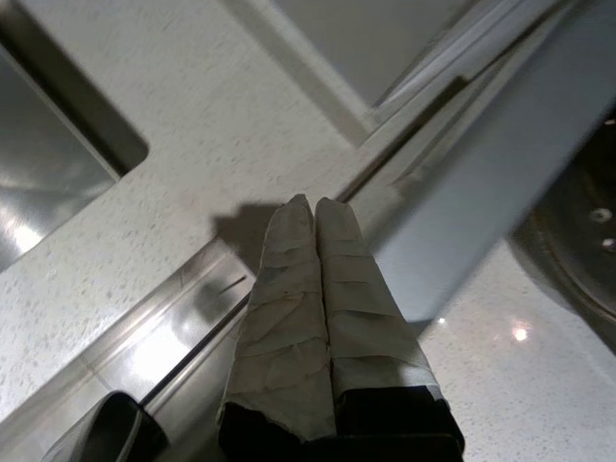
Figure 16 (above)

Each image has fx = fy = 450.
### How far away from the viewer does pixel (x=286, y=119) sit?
47 cm

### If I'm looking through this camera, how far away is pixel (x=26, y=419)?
37 cm

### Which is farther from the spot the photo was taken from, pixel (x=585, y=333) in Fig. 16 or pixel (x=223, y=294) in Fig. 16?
pixel (x=585, y=333) in Fig. 16

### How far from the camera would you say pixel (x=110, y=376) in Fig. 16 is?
39 cm

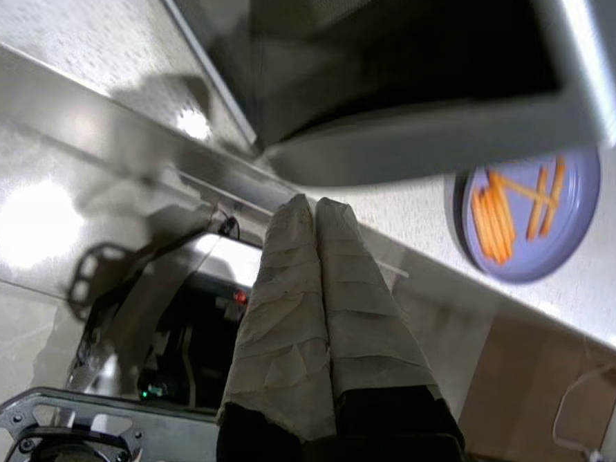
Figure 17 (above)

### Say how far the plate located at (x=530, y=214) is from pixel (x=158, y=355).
81 cm

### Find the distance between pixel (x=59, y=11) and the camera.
31 cm

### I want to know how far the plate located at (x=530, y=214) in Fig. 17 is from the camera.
55 cm

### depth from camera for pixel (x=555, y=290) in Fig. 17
59 cm

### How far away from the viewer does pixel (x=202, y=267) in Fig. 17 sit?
101 cm

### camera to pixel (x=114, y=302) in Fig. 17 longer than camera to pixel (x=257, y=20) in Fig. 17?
yep

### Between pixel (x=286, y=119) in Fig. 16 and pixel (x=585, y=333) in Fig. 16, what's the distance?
39 cm

